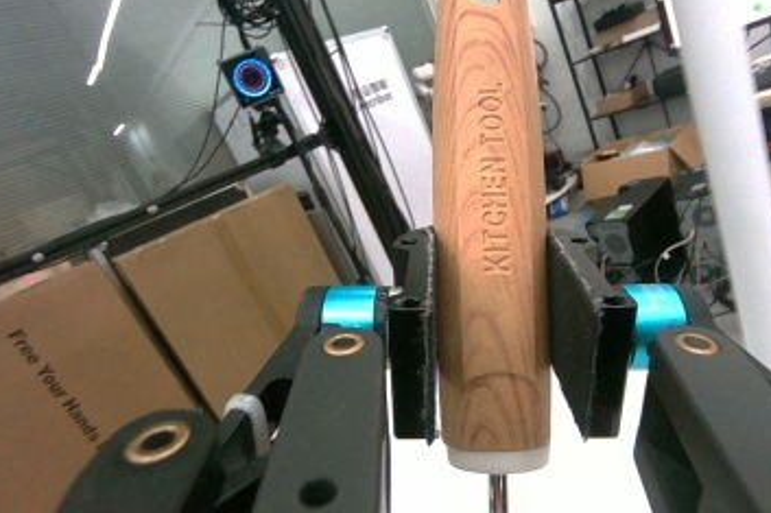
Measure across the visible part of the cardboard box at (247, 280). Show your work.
Real size ~ 72.7 cm
Edge pixels: (163, 338), (315, 235)
Size in the image = sqrt((315 - 163)**2 + (338 - 235)**2) = 184 px
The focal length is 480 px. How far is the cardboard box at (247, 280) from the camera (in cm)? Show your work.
Depth = focal length * real size / size in the image = 480 * 72.7 / 184 = 189.7 cm
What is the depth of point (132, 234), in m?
1.847
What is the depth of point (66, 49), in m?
2.158
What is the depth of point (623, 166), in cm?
244.7
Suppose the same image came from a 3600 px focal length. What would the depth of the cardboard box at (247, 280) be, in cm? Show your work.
Depth = focal length * real size / size in the image = 3600 * 72.7 / 184 = 1422.4 cm
